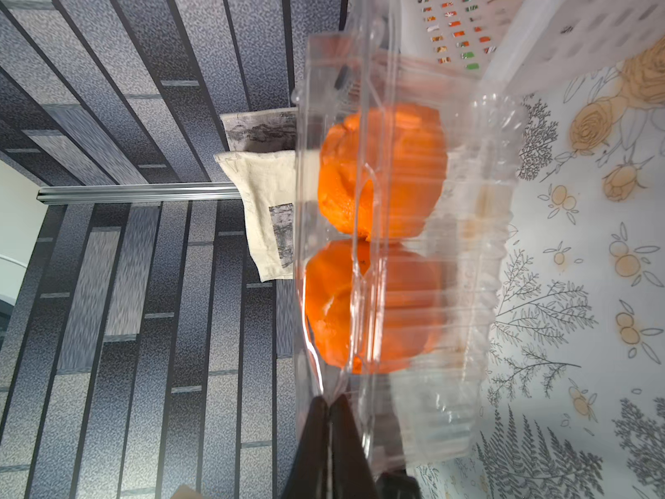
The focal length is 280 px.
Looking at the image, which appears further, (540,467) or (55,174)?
(55,174)

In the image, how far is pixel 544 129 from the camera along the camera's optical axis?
0.710ft

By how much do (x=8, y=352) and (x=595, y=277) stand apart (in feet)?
3.483

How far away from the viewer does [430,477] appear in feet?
1.468

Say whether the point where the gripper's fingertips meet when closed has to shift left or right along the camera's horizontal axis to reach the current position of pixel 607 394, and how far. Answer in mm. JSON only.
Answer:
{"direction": "right", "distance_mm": 173}

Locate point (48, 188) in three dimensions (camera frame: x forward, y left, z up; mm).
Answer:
(748, 784, 157)

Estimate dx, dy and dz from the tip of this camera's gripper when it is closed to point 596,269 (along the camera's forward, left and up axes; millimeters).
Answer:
(87, -169, 39)

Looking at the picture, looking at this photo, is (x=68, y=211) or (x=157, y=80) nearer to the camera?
(x=157, y=80)

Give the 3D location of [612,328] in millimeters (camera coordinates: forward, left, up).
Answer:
(174, -170, -45)

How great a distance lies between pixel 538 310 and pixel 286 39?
0.534 m

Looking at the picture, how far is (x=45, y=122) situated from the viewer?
580 mm

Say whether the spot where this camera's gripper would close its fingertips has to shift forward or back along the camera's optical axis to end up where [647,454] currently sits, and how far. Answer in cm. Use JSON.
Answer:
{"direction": "forward", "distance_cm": 6.3}

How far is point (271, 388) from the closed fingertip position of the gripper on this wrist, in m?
0.652

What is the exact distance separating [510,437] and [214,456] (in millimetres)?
610

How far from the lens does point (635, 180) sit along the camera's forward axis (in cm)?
16.0

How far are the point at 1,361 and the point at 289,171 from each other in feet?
2.711

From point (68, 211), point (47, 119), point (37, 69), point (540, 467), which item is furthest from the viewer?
point (68, 211)

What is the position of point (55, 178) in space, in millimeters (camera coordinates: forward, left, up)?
(724, 739, 177)

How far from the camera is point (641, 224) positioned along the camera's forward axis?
158 mm

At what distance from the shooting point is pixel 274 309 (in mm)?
739

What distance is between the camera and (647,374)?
6.18 inches

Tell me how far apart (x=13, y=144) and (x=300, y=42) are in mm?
693

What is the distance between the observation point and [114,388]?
0.630 metres

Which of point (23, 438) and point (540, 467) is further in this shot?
point (23, 438)

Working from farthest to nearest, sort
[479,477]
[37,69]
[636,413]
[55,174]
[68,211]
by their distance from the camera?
[68,211]
[55,174]
[37,69]
[479,477]
[636,413]

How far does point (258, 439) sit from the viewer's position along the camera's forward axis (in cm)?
63.2

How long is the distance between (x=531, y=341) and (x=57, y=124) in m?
0.893
